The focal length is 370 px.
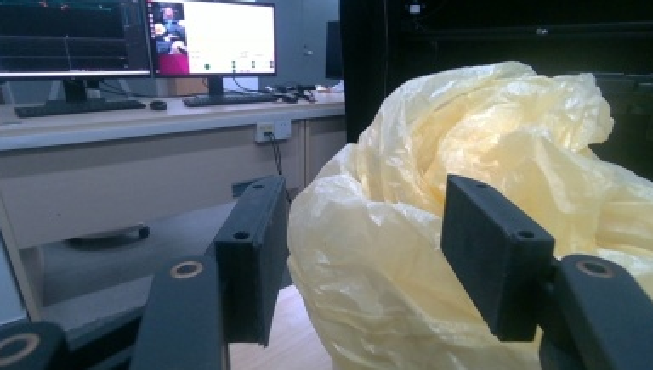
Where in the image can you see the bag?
(412, 250)

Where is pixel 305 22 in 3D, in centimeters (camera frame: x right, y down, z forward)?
(-26.4, -202.4, 458.5)

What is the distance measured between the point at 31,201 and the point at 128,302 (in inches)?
20.51

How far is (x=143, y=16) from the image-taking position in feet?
5.101

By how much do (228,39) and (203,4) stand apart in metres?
0.182

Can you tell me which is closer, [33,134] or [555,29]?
[555,29]

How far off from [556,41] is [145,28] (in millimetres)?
1554

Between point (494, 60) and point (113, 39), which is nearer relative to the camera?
point (494, 60)

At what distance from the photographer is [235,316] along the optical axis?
3.08 inches

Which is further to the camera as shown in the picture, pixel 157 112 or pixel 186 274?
pixel 157 112

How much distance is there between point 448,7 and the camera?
1384 mm

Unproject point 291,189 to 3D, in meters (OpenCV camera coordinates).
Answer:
(-0.169, 0.021, 1.803)

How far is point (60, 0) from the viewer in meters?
1.407

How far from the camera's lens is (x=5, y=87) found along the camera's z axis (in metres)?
1.765

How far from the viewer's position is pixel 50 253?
178.8 cm

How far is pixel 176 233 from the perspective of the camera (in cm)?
199.6

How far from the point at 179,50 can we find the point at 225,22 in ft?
0.821

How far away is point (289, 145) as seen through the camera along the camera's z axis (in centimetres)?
171.9
